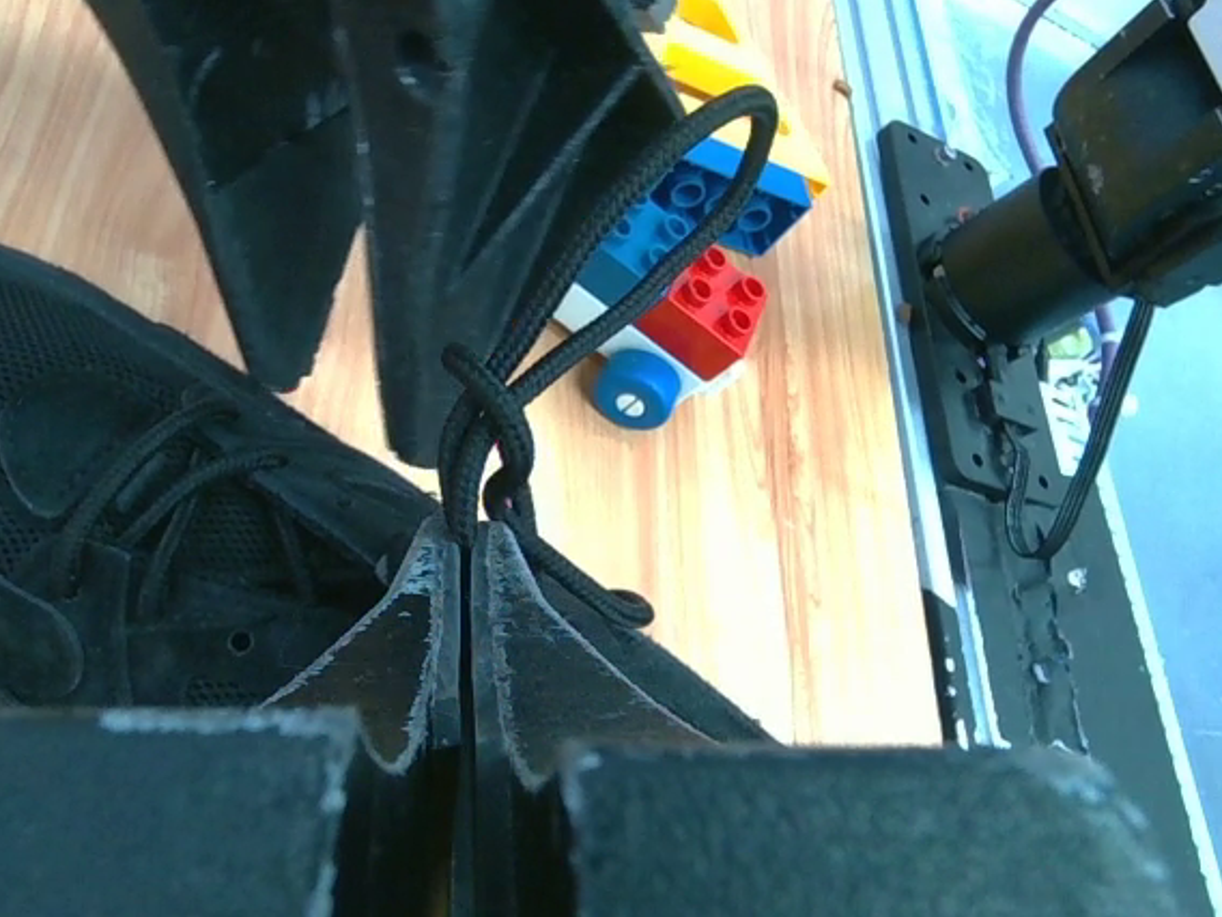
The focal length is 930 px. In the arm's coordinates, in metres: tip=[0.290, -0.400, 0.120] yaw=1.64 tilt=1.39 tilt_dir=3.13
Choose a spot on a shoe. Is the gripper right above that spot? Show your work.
Shoe: at (59, 524)
Spot straight below the gripper: (308, 679)
Offset right in the image ≈ -0.063 m
Offset up in the image ≈ 0.006 m
Image right, in the arm's axes = (cos(yaw), sin(yaw)) = (cos(1.64), sin(1.64)) = (-0.069, 0.998)
Image up, in the arm's axes = (-sin(yaw), cos(yaw)) = (-0.998, -0.069)
Move = offset right · image right + offset up · image up = -0.063 · (-0.069, 0.998) + 0.006 · (-0.998, -0.069) = (-0.002, -0.063) m
Goal = tip + move = (0.290, -0.400) + (-0.002, -0.063) = (0.288, -0.463) m
Length of the move = √((-0.002)² + (-0.063)²) = 0.063 m
Lined up (within 0.02 m)? 0.063 ≥ 0.02, so no
